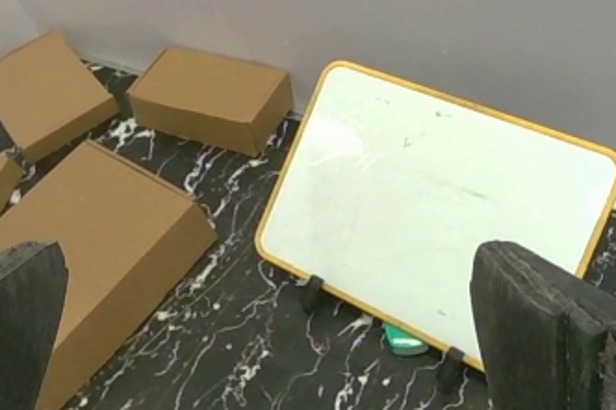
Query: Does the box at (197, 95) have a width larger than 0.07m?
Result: Yes.
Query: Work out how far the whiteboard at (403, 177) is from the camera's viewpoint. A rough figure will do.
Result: Around 68cm.
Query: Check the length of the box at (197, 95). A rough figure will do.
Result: Around 19cm.
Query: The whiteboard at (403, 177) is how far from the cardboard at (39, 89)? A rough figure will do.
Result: Around 54cm.
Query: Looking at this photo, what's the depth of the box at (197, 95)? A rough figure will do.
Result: Around 87cm.
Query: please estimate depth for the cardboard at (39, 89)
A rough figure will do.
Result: Around 96cm.
